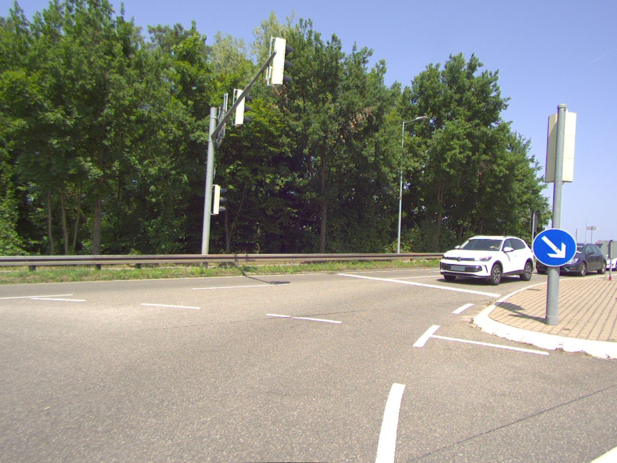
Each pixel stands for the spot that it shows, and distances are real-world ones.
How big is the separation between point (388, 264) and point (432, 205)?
10.1m

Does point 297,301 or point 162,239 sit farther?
point 162,239

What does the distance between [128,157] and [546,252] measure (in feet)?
51.4

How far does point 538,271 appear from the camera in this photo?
55.8 ft

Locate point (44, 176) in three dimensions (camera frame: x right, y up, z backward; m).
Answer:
(-10.12, 2.02, -14.11)

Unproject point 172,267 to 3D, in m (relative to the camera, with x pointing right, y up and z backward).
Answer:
(-5.16, -1.33, -14.15)

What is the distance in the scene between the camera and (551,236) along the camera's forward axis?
20.9 ft

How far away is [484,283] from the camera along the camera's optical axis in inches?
504

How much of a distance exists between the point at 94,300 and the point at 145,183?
10.5m

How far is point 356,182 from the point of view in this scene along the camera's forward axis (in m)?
25.0

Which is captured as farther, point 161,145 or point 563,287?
point 161,145

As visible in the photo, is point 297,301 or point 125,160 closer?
point 297,301

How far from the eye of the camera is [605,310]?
7175mm

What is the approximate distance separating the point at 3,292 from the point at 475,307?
10963 mm

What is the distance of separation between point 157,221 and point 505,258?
14823mm

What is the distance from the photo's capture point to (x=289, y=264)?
54.5 feet

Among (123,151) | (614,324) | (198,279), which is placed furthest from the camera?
(123,151)

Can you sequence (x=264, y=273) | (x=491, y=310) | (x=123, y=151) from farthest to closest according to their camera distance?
(x=123, y=151)
(x=264, y=273)
(x=491, y=310)

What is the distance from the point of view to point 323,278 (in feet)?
42.7

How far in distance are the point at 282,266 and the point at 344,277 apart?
368cm

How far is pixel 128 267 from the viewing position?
13450 millimetres

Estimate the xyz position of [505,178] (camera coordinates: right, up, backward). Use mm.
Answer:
(13572, 3476, -26904)

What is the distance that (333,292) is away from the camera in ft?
32.1
